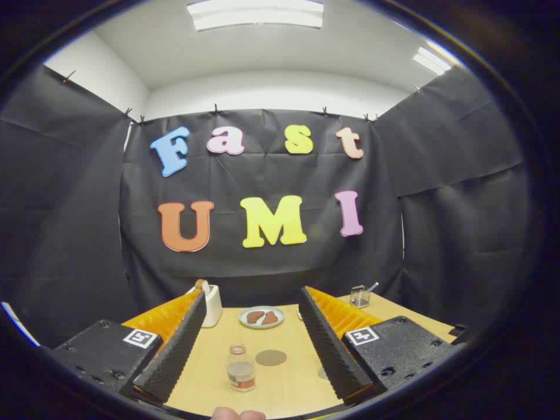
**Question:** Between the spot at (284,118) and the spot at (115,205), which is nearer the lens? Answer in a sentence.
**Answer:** Of the spot at (284,118) and the spot at (115,205), the one nearer the lens is the spot at (115,205).

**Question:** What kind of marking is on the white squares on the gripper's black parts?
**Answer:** A black-and-white square tag pattern

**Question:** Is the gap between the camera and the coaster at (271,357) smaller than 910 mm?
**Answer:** Yes

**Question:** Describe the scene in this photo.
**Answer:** A black gripper with orange parts reaches over a light wooden table that holds a plate, a small clear jar, a flat round disc and a few other items. Black curtains surround the table, and colorful letters on the back one spell "Fast UMI". Above the curtains are white walls and a ceiling with bright lights.

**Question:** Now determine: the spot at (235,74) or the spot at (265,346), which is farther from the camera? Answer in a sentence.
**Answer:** Looking at the spot at (235,74) and the spot at (265,346), the one further back is the spot at (235,74).

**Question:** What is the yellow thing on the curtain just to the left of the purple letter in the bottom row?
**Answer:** It is a big yellow letter M.

